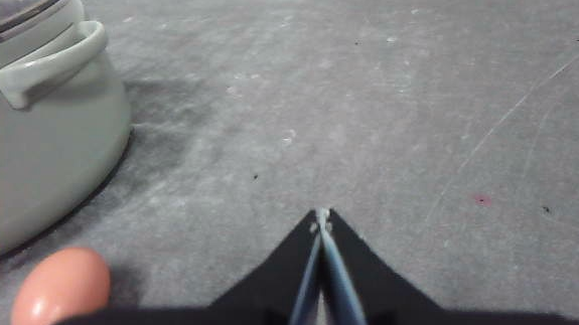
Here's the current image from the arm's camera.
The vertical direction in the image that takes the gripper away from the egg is up.
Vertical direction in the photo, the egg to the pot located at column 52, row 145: up.
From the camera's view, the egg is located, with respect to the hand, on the left.
